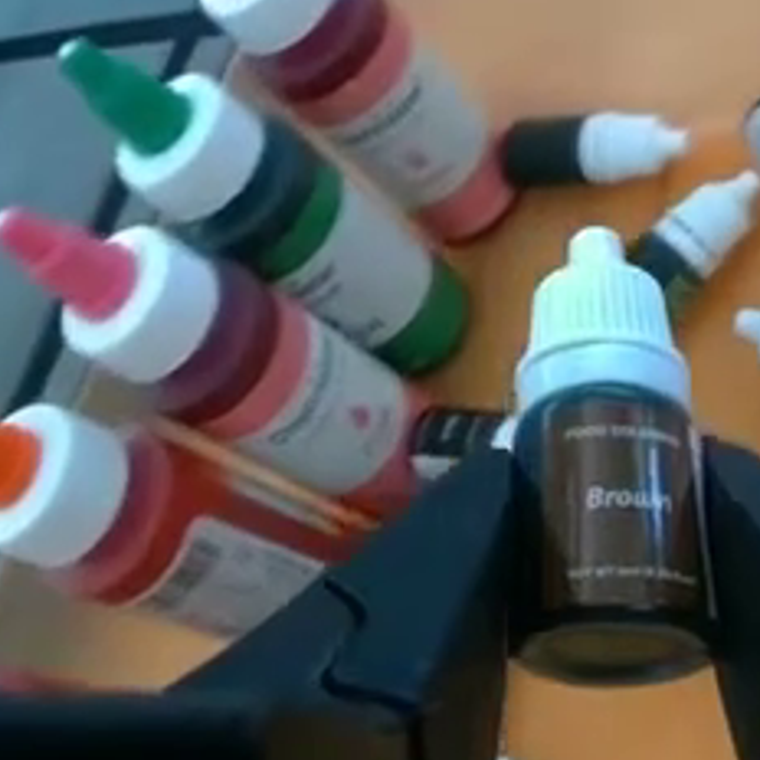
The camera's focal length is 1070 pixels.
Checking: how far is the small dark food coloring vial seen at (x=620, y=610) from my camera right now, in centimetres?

Roughly 8.8 centimetres from the viewpoint.

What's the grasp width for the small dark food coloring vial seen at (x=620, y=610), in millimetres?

It's about 17 millimetres across.

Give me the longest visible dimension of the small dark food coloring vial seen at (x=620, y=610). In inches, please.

close to 1.9 inches

